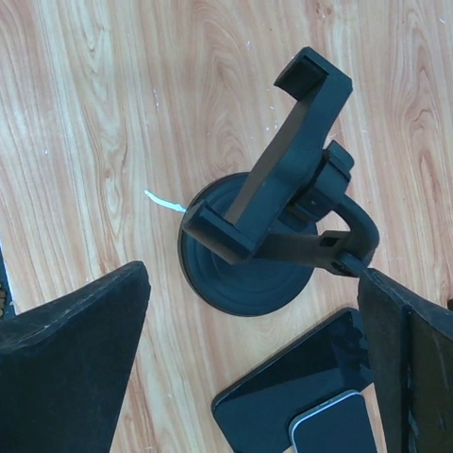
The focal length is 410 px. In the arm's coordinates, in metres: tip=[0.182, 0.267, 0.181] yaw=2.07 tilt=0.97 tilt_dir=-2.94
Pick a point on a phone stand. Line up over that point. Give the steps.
Phone stand: at (253, 249)
Spot straight below the gripper: (174, 255)
Offset right in the picture ≈ -0.007 m (measured in the arm's xy plane; from this camera angle, the point appears right of the landing spot)
Offset up in the picture ≈ 0.010 m
Picture right, in the arm's axes = (cos(yaw), sin(yaw)) = (cos(2.07), sin(2.07)) = (-0.479, 0.878)
Picture up, in the arm's axes = (-sin(yaw), cos(yaw)) = (-0.878, -0.479)
Move = offset right × picture right + offset up × picture up = -0.007 × (-0.479, 0.878) + 0.010 × (-0.878, -0.479) = (-0.005, -0.011) m
Goal = tip + move = (0.182, 0.267) + (-0.005, -0.011) = (0.177, 0.256) m
Distance to move = √((-0.005)² + (-0.011)²) = 0.012 m
Already lined up (within 0.02 m)? 0.012 < 0.02, so yes
